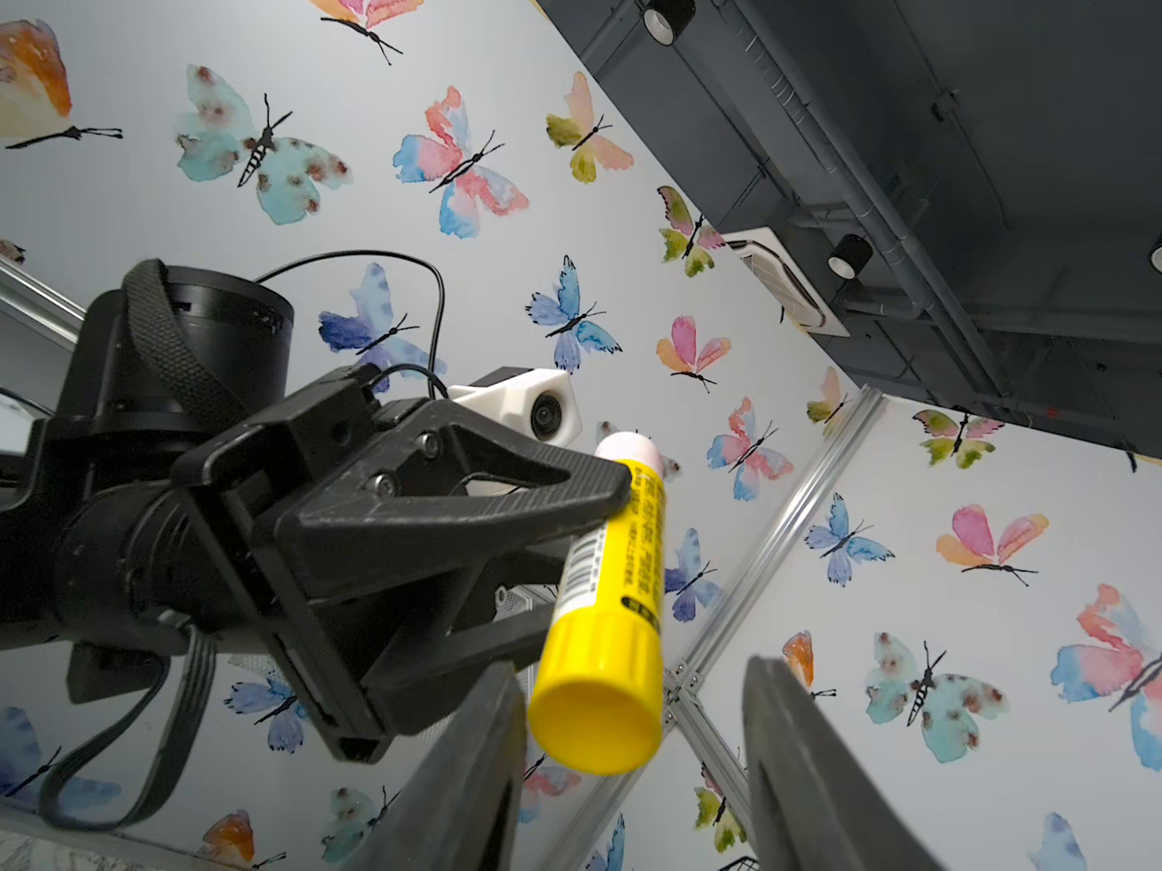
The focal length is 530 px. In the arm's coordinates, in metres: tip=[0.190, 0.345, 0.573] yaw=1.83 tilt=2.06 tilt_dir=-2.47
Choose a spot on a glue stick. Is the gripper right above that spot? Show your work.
Glue stick: pixel (595, 701)
Where the gripper would land: (626, 696)
Offset right in the image ≈ -0.005 m
Offset up in the image ≈ -0.009 m
Image right, in the arm's axes = (cos(yaw), sin(yaw)) = (cos(1.83), sin(1.83)) = (-0.256, 0.967)
Image up, in the arm's axes = (-sin(yaw), cos(yaw)) = (-0.967, -0.256)
Move = offset right × image right + offset up × image up = -0.005 × (-0.256, 0.967) + (-0.009) × (-0.967, -0.256) = (0.010, -0.003) m
New position = tip + move = (0.190, 0.345) + (0.010, -0.003) = (0.200, 0.342) m
Distance to move = √(0.010² + (-0.003)²) = 0.010 m
Lined up (within 0.02 m)? 0.010 < 0.02, so yes
